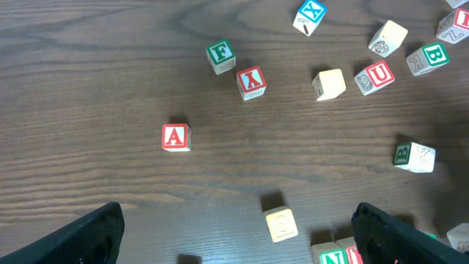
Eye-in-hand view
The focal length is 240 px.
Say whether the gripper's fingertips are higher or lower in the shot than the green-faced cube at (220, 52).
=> lower
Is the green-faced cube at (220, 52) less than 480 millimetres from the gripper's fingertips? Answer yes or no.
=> yes
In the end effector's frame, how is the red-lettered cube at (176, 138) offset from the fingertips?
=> 71 millimetres left; 61 millimetres down; 183 millimetres forward
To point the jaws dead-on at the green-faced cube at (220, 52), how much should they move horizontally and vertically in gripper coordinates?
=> 19 millimetres left; 30 millimetres up
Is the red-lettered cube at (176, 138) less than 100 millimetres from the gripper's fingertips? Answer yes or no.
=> no
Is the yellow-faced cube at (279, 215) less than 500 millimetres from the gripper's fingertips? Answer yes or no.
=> yes
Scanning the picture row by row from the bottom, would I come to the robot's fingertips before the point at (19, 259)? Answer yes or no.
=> no
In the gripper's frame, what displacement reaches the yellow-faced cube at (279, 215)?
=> 50 millimetres right; 134 millimetres down; 132 millimetres forward
